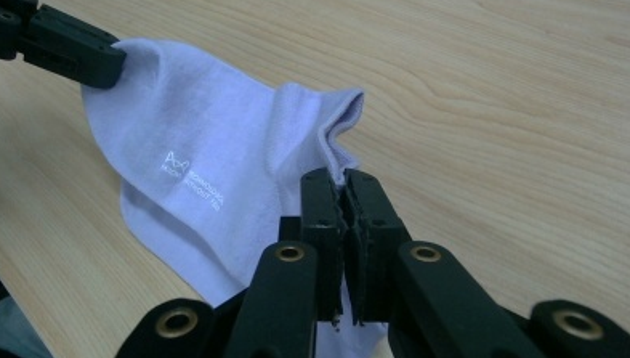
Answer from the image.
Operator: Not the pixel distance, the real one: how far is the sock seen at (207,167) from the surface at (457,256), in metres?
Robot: The distance is about 0.130 m.
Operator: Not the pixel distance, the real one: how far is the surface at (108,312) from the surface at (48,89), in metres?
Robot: The distance is about 0.212 m.
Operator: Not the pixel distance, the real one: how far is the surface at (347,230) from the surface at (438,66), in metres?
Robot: The distance is about 0.196 m.
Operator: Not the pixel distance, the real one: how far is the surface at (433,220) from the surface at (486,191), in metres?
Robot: The distance is about 0.034 m.
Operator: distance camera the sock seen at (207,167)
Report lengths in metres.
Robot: 0.172 m from the camera.
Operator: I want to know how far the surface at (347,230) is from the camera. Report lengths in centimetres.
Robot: 8.7 cm.
